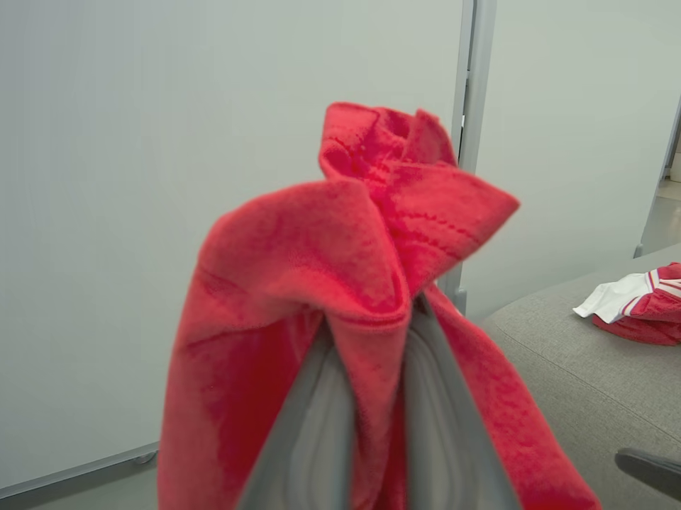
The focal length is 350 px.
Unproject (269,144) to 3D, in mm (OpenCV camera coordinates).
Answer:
(-111, -177, 558)

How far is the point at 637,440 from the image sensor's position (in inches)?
14.05

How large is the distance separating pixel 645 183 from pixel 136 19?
4.821 ft

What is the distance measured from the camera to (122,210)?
0.504 meters

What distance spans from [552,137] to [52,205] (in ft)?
3.336

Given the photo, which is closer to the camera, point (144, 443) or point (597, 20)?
point (144, 443)

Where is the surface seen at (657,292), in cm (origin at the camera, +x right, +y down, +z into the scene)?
(40.1, 4.9, 39.7)

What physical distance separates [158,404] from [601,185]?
4.152 ft

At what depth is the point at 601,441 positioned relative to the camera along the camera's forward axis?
38.4cm

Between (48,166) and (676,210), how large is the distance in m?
4.285

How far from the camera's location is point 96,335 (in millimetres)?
546

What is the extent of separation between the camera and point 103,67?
434mm

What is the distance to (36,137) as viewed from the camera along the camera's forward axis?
43.3cm

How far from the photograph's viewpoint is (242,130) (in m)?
0.534

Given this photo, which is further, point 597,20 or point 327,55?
point 597,20

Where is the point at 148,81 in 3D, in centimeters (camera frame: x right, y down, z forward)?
(-25.2, -22.9, 46.0)

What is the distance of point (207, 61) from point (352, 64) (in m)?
0.228

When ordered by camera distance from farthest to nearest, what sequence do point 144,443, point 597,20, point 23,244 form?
1. point 597,20
2. point 144,443
3. point 23,244

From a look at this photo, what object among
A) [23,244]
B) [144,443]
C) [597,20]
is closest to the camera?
[23,244]

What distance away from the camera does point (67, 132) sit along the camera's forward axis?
1.460 feet

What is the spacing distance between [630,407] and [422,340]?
0.473 m

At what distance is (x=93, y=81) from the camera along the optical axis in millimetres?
435

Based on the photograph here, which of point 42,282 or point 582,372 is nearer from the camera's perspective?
point 582,372
